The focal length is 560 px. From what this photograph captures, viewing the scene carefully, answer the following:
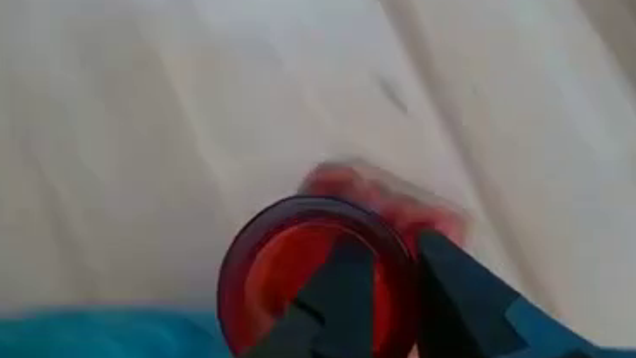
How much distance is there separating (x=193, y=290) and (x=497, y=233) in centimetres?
11.4

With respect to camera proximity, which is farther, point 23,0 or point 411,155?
point 23,0

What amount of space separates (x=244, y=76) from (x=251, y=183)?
4.0 cm

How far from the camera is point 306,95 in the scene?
0.675 feet

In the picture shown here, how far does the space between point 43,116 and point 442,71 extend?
0.517ft

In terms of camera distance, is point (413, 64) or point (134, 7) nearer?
point (413, 64)

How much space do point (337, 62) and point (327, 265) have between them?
0.129m

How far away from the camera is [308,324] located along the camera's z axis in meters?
0.068

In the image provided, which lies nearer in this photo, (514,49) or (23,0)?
(514,49)

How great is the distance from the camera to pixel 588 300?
18.8 centimetres

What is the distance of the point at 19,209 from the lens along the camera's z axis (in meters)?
0.227

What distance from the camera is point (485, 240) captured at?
19.4cm

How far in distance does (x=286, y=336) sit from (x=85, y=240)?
179 mm

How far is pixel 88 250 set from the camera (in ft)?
0.728

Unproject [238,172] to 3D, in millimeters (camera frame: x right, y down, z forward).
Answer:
(-30, -2, 211)

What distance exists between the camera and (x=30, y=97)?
22.7cm

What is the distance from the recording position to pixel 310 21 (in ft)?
0.675

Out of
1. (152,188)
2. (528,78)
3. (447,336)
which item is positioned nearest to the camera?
(447,336)

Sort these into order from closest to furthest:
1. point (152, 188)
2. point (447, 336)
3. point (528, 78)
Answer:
point (447, 336), point (528, 78), point (152, 188)

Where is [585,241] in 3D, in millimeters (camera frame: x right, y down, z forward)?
(91, 21, 188)

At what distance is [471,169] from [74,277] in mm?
158

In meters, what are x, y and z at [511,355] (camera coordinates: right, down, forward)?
(0.021, 0.019, 0.061)

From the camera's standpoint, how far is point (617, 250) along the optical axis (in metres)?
0.186
